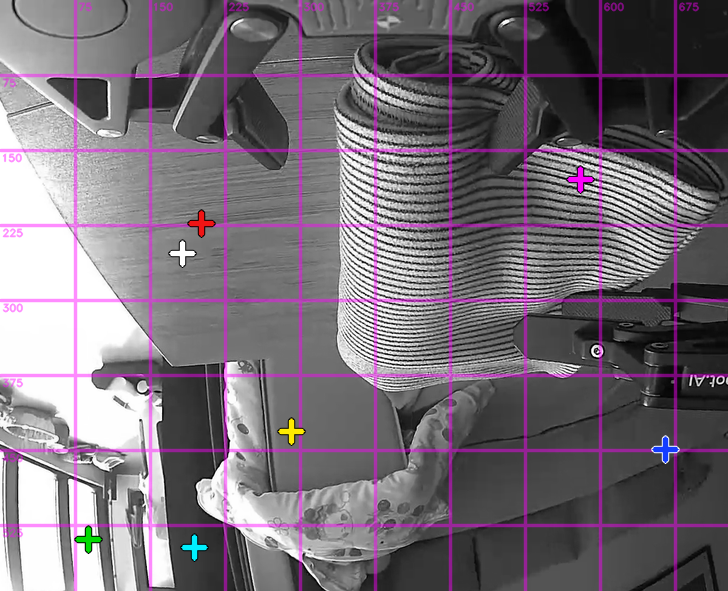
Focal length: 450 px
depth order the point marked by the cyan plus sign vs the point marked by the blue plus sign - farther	the point marked by the blue plus sign
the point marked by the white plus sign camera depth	9.4 in
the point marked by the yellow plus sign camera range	30.2 in
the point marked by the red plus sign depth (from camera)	8.7 in
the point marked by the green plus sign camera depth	106.5 in
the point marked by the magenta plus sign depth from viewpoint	5.9 in
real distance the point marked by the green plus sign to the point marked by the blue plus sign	150.2 in
